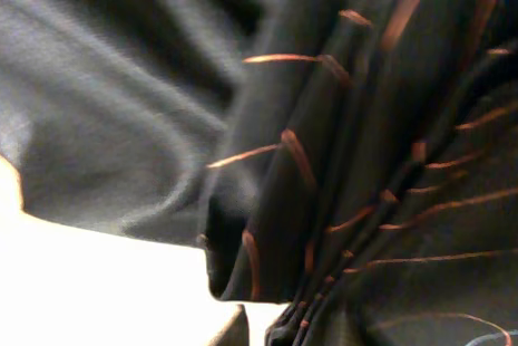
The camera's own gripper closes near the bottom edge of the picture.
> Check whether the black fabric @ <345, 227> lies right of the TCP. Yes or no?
Yes.
